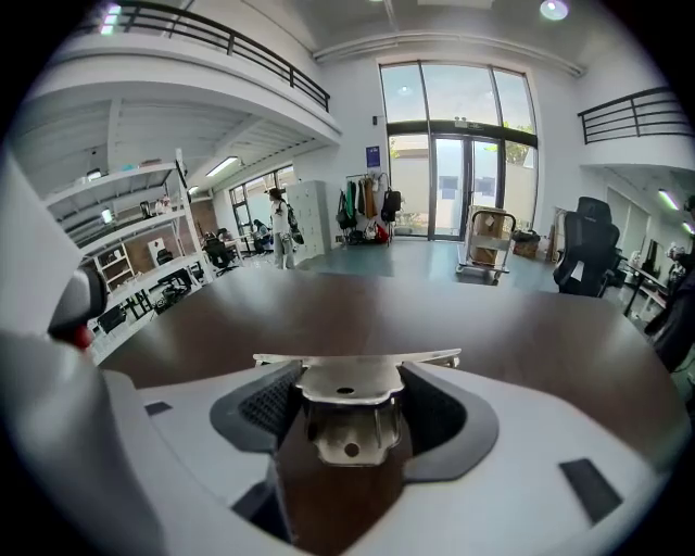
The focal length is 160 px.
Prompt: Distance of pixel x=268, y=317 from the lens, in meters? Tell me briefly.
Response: Relative to the camera, pixel x=268, y=317 sits at a depth of 0.302 meters.

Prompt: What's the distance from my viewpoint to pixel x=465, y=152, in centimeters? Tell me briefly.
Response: Looking through the camera, pixel x=465, y=152 is about 262.2 centimeters away.

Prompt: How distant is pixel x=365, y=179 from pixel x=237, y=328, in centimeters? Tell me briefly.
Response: distance from pixel x=237, y=328 to pixel x=365, y=179 is roughly 368.1 centimeters

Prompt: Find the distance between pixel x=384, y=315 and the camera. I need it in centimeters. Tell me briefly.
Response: The camera is separated from pixel x=384, y=315 by 28.1 centimeters.

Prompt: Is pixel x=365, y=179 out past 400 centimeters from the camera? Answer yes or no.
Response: No

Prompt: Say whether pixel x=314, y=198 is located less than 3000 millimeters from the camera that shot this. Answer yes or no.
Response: No

